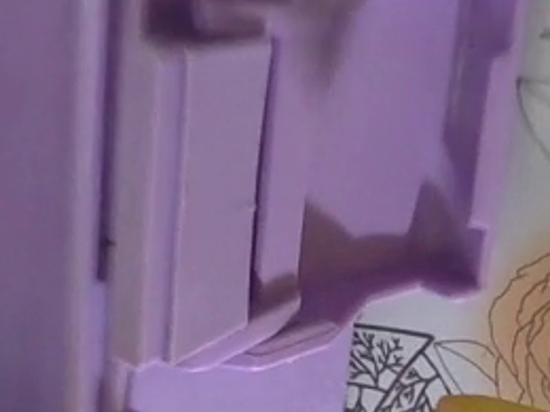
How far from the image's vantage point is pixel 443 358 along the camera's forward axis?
0.145 metres

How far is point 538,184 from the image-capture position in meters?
0.130

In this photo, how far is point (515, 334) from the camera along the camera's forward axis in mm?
137

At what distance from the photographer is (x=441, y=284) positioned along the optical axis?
0.137m

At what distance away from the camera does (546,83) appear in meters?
0.126

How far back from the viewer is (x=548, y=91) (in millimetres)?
126

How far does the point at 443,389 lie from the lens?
146 millimetres

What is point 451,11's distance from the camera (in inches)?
4.94

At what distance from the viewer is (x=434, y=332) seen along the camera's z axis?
0.145 metres
